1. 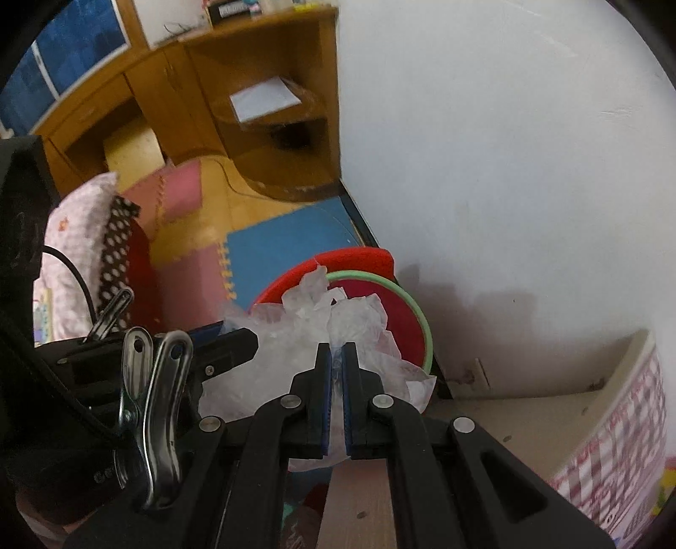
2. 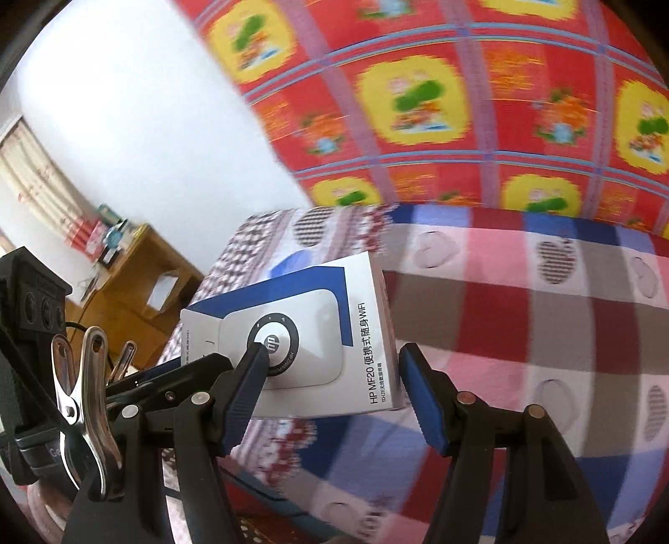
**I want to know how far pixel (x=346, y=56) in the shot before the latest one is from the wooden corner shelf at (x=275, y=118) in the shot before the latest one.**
34.8 cm.

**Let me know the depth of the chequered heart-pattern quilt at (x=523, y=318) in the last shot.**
19.8 cm.

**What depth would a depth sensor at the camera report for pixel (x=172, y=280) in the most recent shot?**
128.4 cm.

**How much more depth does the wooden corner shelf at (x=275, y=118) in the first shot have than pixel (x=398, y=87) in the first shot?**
35.9 cm.

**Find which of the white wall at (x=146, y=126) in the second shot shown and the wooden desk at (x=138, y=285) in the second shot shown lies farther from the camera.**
The wooden desk.

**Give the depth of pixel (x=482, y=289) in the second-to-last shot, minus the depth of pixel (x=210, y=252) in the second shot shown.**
-51.4 cm.

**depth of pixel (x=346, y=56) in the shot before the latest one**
47.9 cm.

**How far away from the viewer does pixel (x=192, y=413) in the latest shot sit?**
6.1 cm.

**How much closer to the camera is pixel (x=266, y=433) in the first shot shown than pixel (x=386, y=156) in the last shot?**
23.8 cm.

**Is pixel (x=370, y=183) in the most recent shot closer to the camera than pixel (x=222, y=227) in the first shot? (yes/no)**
Yes.

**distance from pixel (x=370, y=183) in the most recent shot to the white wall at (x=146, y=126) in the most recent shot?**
53.3 cm.

